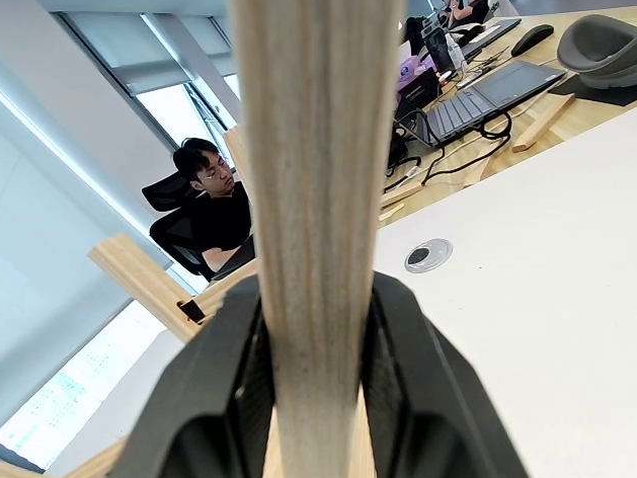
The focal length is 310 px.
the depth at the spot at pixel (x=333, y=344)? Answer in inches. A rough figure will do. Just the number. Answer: 3
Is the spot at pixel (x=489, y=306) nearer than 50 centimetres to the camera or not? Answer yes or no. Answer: yes
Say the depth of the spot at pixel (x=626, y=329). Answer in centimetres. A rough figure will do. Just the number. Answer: 18
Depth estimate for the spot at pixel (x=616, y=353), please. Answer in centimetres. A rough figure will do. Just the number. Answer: 17
